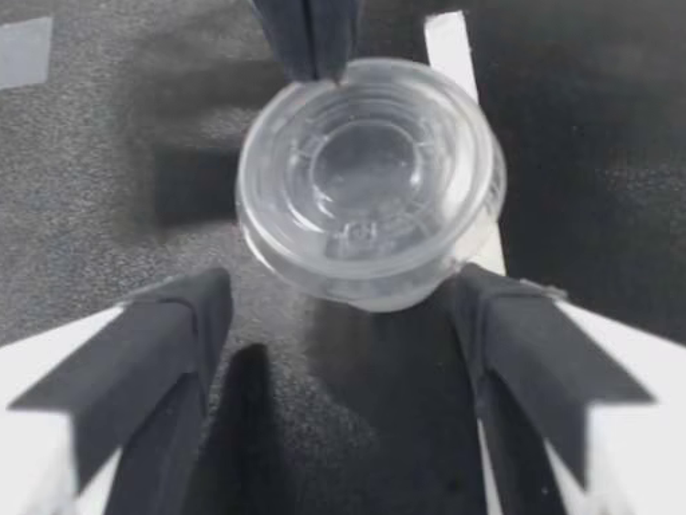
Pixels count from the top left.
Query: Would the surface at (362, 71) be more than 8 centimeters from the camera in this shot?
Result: Yep.
